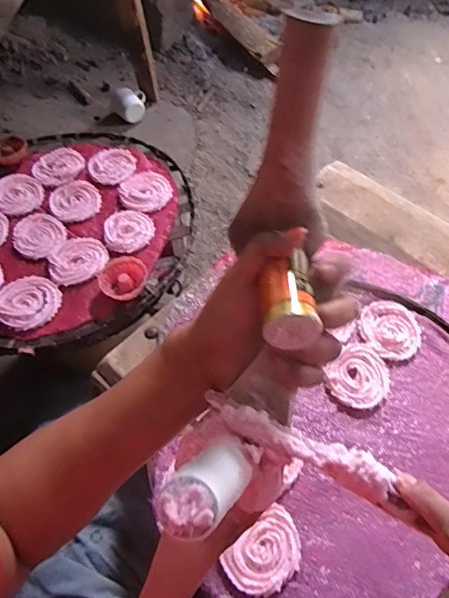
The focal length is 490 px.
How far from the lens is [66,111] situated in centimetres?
145.2

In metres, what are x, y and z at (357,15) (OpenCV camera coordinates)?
(0.465, -0.990, 1.660)

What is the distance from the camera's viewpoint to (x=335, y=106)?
4.507ft

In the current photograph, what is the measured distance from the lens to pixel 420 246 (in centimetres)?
69.3

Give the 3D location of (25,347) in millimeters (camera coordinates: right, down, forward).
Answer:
(-248, 60, 620)

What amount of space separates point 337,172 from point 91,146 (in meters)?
0.408

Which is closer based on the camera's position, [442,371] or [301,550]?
[301,550]

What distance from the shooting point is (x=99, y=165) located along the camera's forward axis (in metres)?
0.782

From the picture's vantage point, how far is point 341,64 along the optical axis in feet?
4.932

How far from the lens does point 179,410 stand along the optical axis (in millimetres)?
352

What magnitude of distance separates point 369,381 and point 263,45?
1.341 meters

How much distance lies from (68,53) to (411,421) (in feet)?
5.160

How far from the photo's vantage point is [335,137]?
4.262 ft

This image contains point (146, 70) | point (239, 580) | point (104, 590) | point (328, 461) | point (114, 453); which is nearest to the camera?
point (328, 461)

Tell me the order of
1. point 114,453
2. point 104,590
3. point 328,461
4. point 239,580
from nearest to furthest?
point 328,461, point 114,453, point 239,580, point 104,590

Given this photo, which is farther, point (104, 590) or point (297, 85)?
point (104, 590)

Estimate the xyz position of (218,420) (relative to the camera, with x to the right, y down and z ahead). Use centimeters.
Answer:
(-0.4, 8.1, 33.4)

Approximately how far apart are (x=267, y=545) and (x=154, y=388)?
0.226m

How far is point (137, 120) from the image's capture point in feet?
4.467

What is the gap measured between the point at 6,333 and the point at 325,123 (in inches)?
40.55

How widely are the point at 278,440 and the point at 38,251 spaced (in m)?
0.505

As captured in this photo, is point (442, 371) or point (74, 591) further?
point (442, 371)

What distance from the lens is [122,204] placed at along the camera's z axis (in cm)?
73.5
